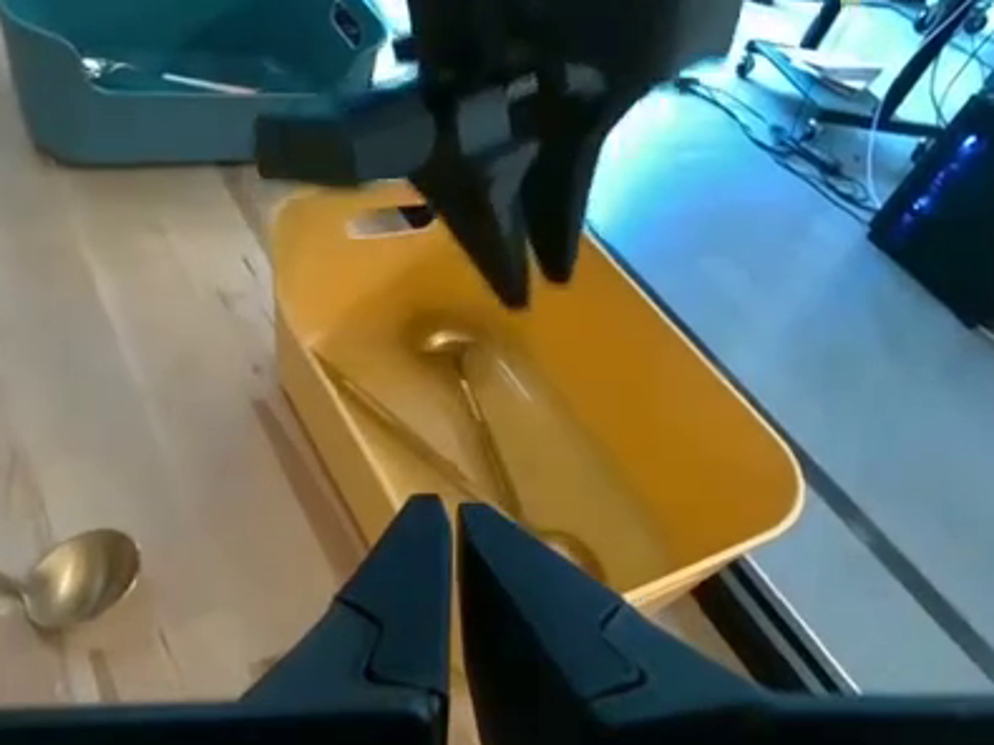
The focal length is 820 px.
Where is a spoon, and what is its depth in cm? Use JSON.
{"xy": [79, 580], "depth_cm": 26.6}
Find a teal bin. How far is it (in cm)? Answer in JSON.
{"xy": [179, 36], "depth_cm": 52.8}
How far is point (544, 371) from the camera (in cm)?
39.7
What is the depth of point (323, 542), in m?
0.318
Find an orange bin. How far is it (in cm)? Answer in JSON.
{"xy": [647, 464], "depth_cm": 35.5}
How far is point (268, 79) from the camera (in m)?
0.544
